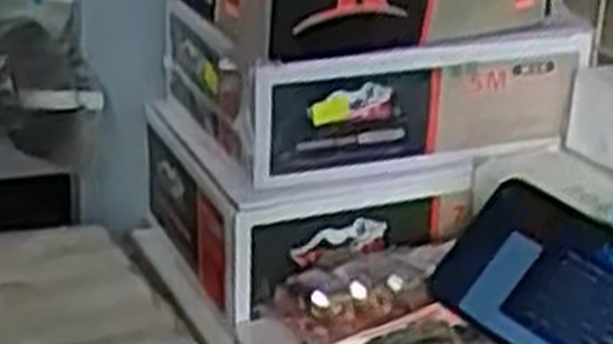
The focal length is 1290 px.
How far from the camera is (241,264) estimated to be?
0.730m

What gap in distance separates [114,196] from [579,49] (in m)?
0.326

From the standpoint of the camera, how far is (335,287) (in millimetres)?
655

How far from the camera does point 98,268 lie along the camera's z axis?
0.686 m

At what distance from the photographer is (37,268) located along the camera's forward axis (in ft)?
2.253

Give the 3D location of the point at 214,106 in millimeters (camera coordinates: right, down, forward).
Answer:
(-55, -39, 766)

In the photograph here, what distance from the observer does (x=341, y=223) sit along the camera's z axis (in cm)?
74.2

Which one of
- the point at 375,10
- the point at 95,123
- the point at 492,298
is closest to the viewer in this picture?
the point at 492,298

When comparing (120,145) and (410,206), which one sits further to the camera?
(120,145)

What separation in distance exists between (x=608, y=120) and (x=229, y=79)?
23.1 centimetres

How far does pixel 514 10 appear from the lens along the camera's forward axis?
76.0 centimetres

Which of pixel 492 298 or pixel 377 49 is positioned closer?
pixel 492 298

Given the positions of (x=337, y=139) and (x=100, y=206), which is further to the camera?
(x=100, y=206)

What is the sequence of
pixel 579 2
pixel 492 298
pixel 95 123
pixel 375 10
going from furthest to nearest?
1. pixel 579 2
2. pixel 95 123
3. pixel 375 10
4. pixel 492 298

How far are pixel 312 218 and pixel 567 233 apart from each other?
0.164 meters

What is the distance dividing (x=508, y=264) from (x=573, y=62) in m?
0.207

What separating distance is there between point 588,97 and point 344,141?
0.518 ft

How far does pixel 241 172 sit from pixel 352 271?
0.324 ft

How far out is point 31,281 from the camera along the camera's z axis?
0.672m

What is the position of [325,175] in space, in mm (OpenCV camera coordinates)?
(11, 2, 734)

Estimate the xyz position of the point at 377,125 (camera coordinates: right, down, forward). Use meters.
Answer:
(0.041, -0.027, 0.748)

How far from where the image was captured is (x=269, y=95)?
2.318ft

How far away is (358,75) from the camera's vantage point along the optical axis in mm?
727
